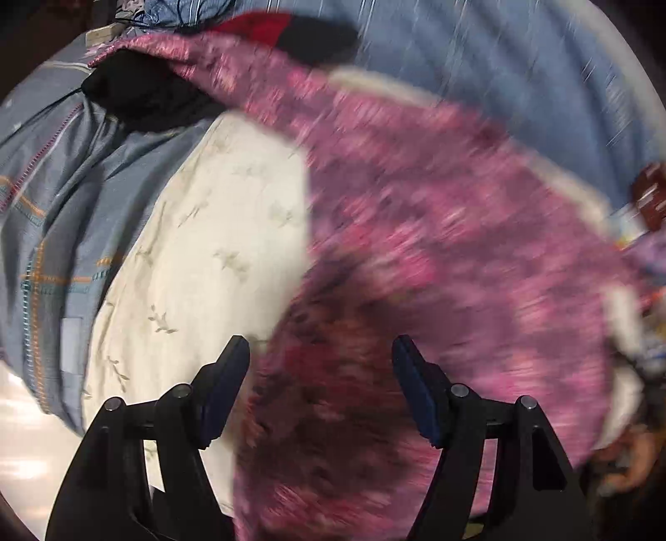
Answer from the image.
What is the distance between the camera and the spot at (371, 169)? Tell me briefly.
It's roughly 15.9 centimeters from the lens.
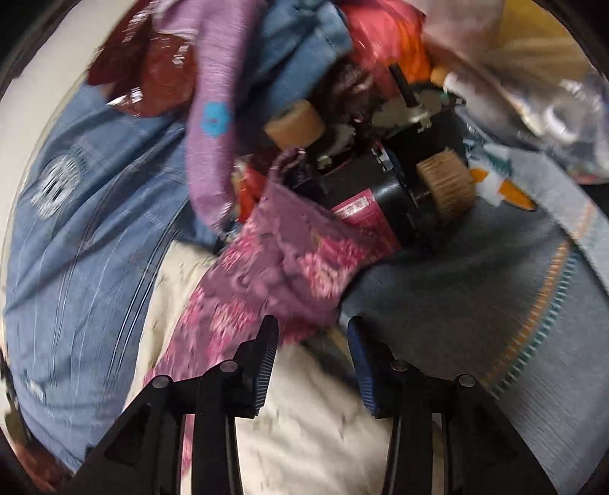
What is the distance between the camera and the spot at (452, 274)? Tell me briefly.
It's roughly 9.9 centimeters from the lens.
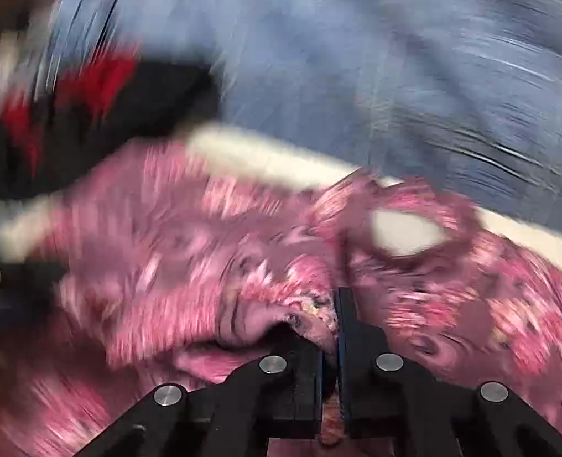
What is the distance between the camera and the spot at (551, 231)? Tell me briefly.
It's roughly 22.2 centimeters from the lens.
